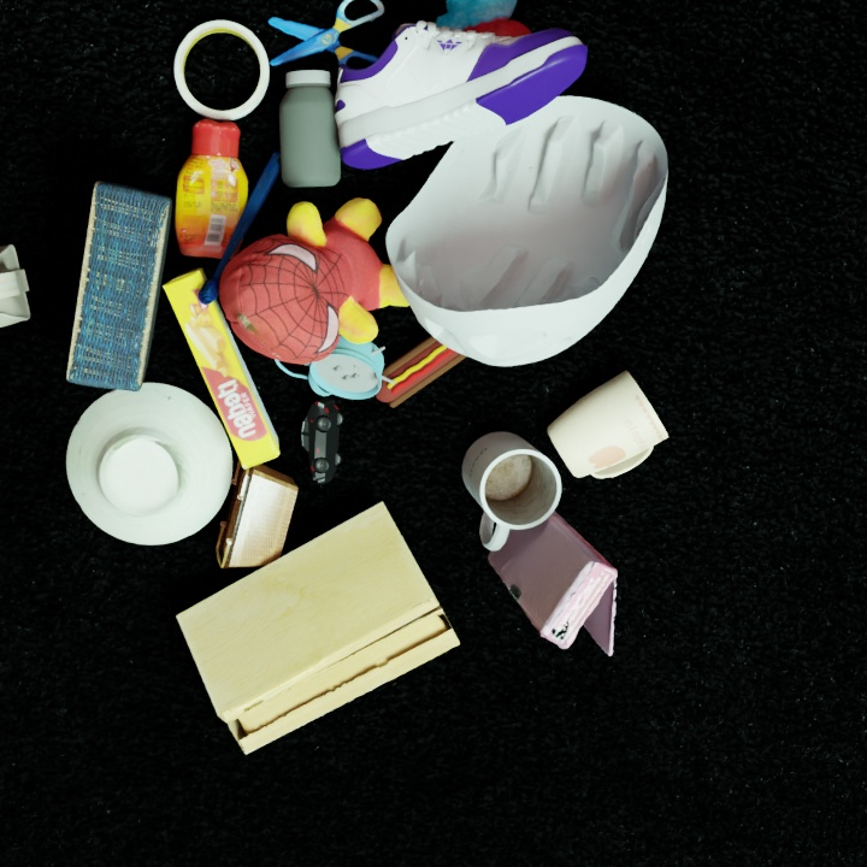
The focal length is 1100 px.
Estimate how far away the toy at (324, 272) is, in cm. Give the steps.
Opposite edges: (228, 323), (390, 264)
Physical size across the line of sight ≈ 16.6 cm
Size in pixels = √((390 − 228)² + (323 − 264)²) = 172 px
Depth = focal length × physical size / size in pixels = 1100 × 16.6 / 172 = 106.2 cm
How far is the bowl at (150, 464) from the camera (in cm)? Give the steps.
Opposite edges: (65, 464), (234, 464)
Physical size across the line of sight ≈ 17.5 cm
Size in pixels = 234 − 65 = 169 px
Depth = focal length × physical size / size in pixels = 1100 × 17.5 / 169 = 113.9 cm
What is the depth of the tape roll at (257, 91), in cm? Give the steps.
Opposite edges: (220, 19), (220, 120)
Physical size across the line of sight ≈ 10.1 cm
Size in pixels = 120 − 19 = 101 px
Depth = focal length × physical size / size in pixels = 1100 × 10.1 / 101 = 110.0 cm
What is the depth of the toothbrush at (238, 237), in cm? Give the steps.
Opposite edges: (280, 158), (202, 304)
Physical size across the line of sight ≈ 16.2 cm
Size in pixels = √((280 − 202)² + (304 − 158)²) = 166 px
Depth = focal length × physical size / size in pixels = 1100 × 16.2 / 166 = 107.3 cm
